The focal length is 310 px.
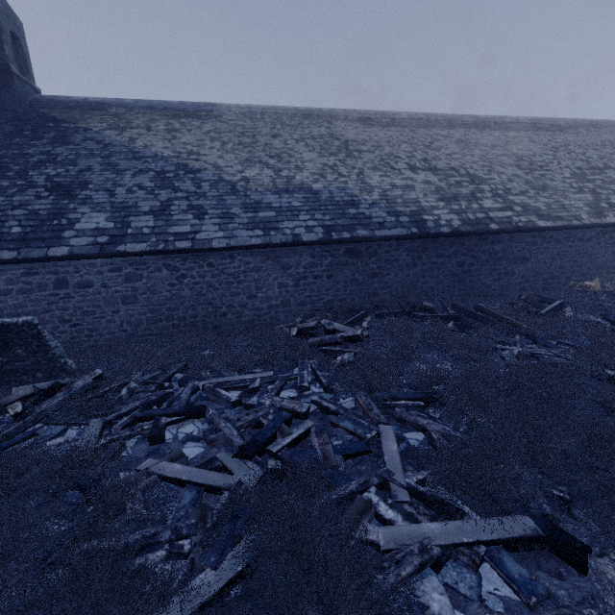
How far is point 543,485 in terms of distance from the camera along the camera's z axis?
3.17 m

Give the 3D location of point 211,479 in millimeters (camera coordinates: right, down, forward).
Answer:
(-1123, 2014, 3611)

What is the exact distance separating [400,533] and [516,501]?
1.30 meters

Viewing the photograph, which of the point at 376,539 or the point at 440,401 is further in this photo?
the point at 440,401

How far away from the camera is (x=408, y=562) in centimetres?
256

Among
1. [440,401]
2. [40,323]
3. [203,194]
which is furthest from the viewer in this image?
[203,194]

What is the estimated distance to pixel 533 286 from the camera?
12.1 meters

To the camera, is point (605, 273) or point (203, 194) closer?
point (203, 194)

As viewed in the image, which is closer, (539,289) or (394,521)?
(394,521)

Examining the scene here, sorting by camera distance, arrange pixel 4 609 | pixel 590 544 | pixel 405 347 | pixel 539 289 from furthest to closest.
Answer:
pixel 539 289 > pixel 405 347 > pixel 590 544 > pixel 4 609

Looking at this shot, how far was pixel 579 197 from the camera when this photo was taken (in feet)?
43.0

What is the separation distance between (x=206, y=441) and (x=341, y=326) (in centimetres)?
488

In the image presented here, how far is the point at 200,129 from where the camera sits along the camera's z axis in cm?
1246

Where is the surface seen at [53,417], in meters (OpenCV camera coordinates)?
(-4.41, 1.91, 5.33)

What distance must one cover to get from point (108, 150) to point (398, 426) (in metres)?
12.7

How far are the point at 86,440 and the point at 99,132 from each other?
462 inches

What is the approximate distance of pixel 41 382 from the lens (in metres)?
6.02

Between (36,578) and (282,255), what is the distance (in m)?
8.13

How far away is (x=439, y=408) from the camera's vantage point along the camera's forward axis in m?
4.61

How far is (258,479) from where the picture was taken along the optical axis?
3520 mm

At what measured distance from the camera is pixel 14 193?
9016mm

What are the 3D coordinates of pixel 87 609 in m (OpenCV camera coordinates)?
(-1.50, 2.07, 2.10)

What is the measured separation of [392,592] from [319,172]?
38.9 ft
